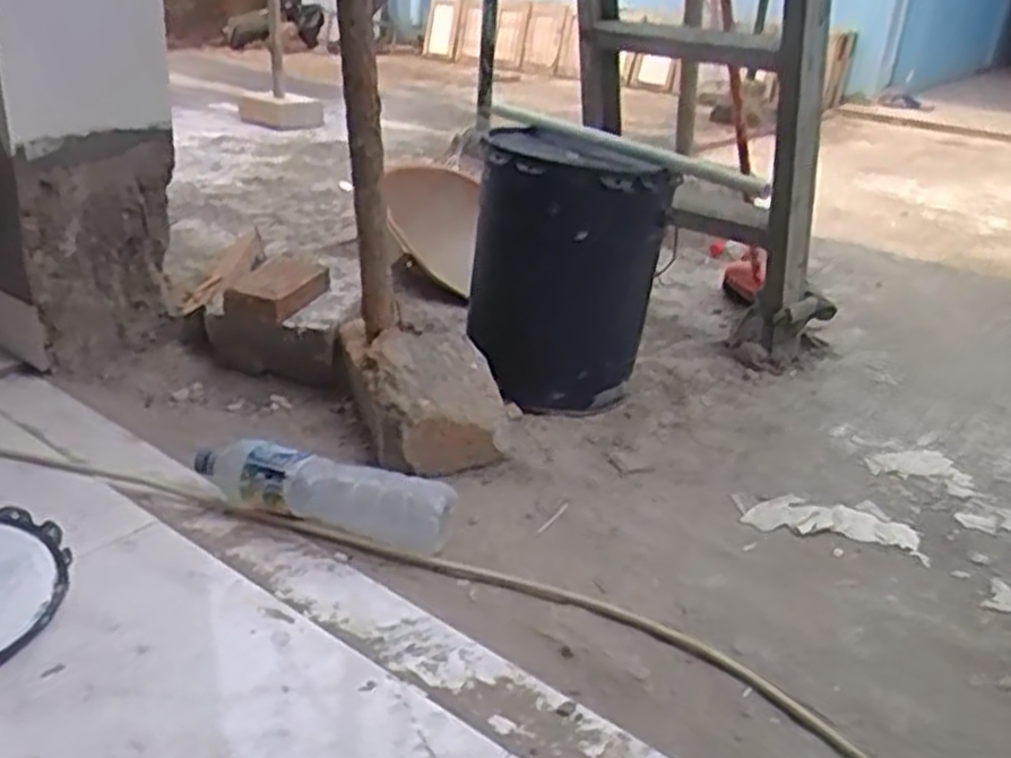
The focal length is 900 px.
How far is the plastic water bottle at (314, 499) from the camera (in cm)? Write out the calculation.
Endpoints: (194, 461), (448, 523)
True size ≈ 30.9 cm
Apparent size = sqrt((448 - 194)^2 + (523 - 461)^2) = 261 px
Distance from the camera = focal length * true size / apparent size = 900 * 30.9 / 261 = 106.6 cm
